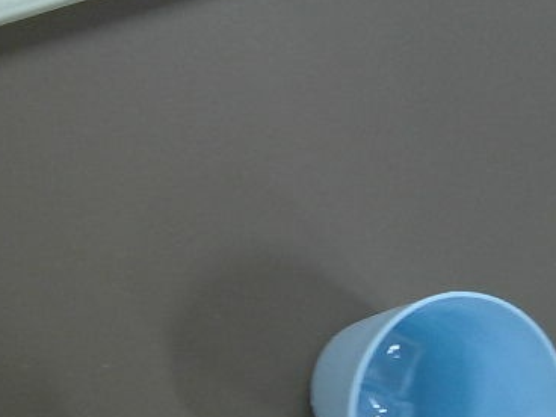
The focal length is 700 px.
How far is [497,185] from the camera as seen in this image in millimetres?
326

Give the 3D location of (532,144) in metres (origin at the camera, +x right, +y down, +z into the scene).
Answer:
(0.123, -0.031, 0.334)

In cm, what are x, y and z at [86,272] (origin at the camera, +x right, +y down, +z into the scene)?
(-7.4, 2.5, 27.8)

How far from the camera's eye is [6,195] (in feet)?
0.905

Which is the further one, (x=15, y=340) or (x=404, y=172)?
(x=404, y=172)

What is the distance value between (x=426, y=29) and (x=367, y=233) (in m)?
0.102

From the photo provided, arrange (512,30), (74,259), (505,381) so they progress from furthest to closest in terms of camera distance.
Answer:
(512,30) → (74,259) → (505,381)

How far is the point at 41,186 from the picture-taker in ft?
0.916

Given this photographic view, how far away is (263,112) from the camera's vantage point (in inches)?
11.99

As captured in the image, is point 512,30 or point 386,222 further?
point 512,30

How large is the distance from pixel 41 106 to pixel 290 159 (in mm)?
102

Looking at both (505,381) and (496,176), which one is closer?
(505,381)

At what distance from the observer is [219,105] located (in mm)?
301

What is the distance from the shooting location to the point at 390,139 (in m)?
0.316

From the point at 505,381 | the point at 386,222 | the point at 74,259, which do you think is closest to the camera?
the point at 505,381

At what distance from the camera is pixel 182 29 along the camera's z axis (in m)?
0.302

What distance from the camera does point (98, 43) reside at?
0.293 meters

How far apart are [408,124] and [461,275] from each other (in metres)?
0.073

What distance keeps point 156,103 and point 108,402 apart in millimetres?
121

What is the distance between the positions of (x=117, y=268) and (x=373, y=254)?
10.9 cm

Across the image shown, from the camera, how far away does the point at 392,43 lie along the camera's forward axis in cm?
32.4

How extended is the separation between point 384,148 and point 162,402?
144 millimetres

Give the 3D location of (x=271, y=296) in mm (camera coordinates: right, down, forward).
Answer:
(-3, 37, 293)
